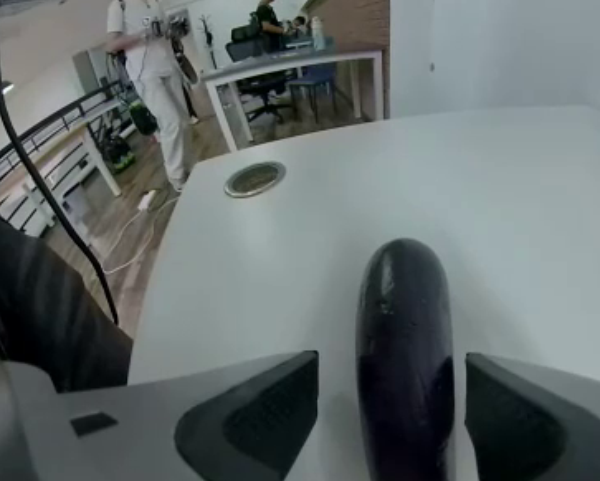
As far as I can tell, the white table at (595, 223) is 12.0 cm from the camera.
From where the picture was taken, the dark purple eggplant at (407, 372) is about 9.0 cm away.
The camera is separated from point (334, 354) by 13.4 cm.
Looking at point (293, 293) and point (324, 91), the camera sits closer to point (293, 293).
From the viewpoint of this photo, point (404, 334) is 9.6 cm away.
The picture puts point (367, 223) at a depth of 19.8 cm.
